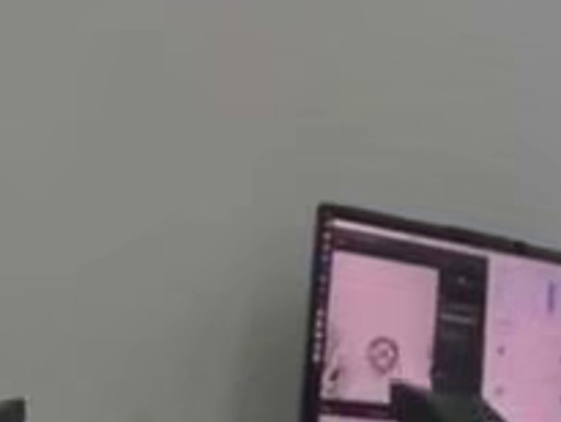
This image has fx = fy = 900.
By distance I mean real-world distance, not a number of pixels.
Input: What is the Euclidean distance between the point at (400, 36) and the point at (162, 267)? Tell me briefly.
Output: It comes to 32.9 centimeters.
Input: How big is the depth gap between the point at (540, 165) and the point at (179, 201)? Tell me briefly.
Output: 19.3 centimeters, approximately.
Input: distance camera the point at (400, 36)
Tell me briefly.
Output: Estimated at 89.3 centimeters.
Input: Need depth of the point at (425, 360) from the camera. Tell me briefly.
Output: 79.6 centimeters, roughly.
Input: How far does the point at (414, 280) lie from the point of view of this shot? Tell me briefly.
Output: 80.0 centimeters or so.
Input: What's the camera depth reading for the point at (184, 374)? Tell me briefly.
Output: Maybe 78.2 centimeters.
